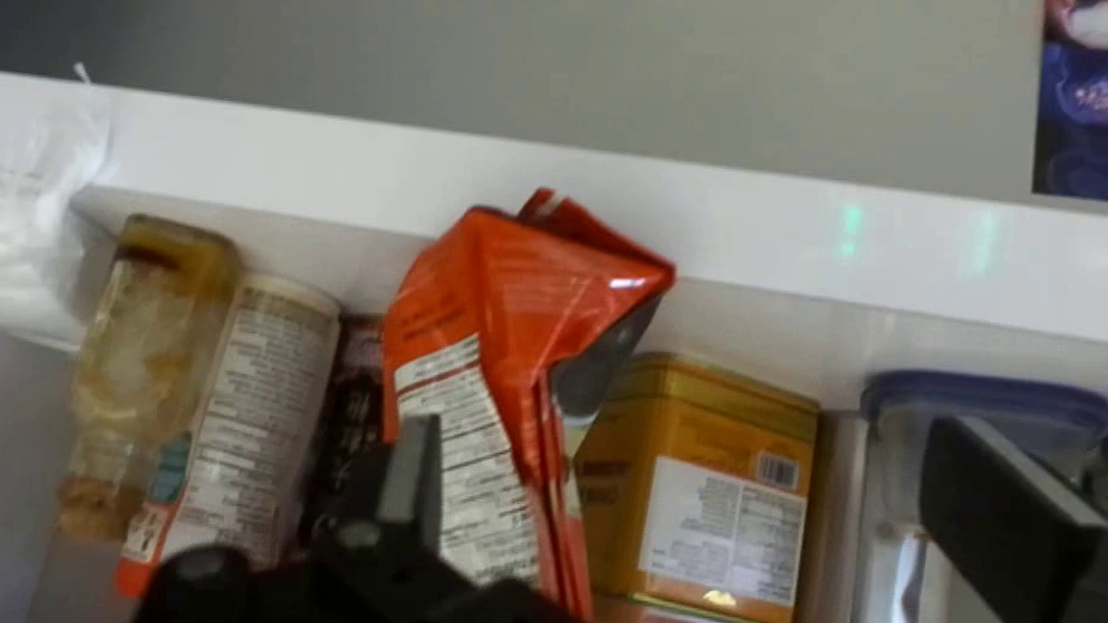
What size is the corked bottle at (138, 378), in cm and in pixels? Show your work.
Actual span ~ 11.9 cm
Endpoints: (83, 538), (191, 228)
Apparent span = sqrt((191 - 83)**2 + (538 - 228)**2) = 328 px
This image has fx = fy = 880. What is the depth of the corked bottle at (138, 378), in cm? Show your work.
Distance from the camera = focal length * actual span / apparent span = 880 * 11.9 / 328 = 31.9 cm
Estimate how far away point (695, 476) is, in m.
0.339
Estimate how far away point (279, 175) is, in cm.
30.7
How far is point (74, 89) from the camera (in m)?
0.323
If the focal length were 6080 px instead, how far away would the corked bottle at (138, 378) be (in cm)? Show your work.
Distance from the camera = focal length * actual span / apparent span = 6080 * 11.9 / 328 = 220.6 cm
